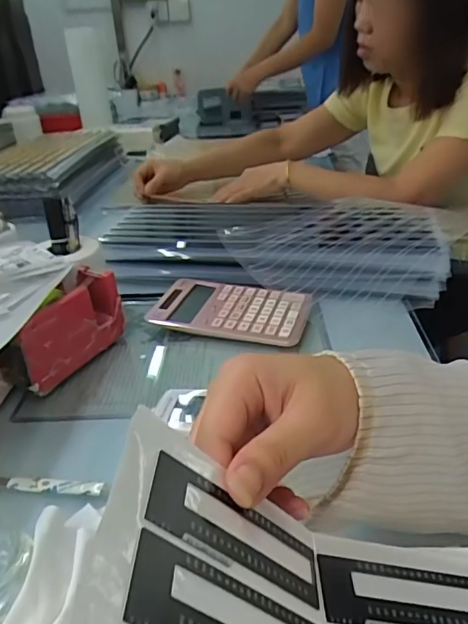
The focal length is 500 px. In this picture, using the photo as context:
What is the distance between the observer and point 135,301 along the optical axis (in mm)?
642

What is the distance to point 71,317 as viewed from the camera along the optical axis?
489 millimetres

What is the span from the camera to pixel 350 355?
271 mm

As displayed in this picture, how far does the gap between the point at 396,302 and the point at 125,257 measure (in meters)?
0.360

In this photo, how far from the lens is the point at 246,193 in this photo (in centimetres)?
89.9

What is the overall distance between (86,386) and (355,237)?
14.65 inches

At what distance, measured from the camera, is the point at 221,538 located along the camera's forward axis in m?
0.186

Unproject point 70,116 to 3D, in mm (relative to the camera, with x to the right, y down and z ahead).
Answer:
(-555, -663, 1701)

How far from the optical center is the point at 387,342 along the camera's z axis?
22.86 inches

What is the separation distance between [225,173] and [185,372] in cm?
63.5

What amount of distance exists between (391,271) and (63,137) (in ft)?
3.494

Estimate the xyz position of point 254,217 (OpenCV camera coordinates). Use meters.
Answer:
(0.030, -0.137, 0.731)

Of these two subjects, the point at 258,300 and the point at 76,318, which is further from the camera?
the point at 258,300

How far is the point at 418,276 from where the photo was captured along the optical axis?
582 millimetres

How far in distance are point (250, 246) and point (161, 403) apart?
0.880ft

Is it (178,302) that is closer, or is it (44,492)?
(44,492)

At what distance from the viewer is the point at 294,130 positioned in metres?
1.053

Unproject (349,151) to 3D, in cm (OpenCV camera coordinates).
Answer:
(36.3, -50.4, 157.6)

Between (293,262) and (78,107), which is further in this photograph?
(78,107)

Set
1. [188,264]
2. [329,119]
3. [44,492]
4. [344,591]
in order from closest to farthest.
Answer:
[344,591], [44,492], [188,264], [329,119]

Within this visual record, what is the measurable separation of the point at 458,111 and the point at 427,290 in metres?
0.362

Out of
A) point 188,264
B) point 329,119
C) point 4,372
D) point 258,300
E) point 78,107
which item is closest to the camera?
point 4,372

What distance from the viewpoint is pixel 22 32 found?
226.1 cm
